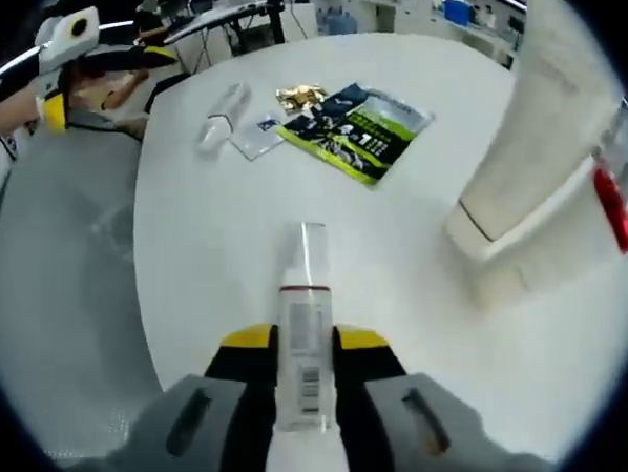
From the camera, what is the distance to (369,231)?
0.155 meters

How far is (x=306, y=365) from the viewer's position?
0.092 m

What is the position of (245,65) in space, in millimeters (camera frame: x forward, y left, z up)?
(330, 136, 343)

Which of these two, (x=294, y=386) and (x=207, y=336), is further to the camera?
(x=207, y=336)

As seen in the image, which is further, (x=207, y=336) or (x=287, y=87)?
(x=287, y=87)

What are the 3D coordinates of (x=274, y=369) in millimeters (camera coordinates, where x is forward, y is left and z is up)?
(77, 16, -55)

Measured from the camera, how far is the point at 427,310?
0.128 m

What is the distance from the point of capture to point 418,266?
0.141 meters

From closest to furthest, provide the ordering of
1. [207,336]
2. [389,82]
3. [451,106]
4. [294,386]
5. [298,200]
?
[294,386] → [207,336] → [298,200] → [451,106] → [389,82]

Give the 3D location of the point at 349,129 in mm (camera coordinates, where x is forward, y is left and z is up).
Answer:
(200, -36, 106)

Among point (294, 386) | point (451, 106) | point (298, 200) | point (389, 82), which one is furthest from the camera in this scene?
point (389, 82)

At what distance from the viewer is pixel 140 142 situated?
0.247m

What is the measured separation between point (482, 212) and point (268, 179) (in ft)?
0.548

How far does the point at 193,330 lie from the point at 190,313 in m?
0.013

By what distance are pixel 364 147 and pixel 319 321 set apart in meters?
0.157

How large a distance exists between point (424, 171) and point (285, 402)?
0.202m

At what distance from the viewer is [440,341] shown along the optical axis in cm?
11.8

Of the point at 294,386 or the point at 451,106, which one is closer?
the point at 294,386

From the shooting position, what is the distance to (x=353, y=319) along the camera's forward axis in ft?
0.428

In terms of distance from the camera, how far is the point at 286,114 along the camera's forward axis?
225mm

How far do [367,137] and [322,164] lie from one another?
0.056 metres

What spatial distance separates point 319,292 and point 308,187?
95mm

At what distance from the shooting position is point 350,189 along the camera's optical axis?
0.172 metres
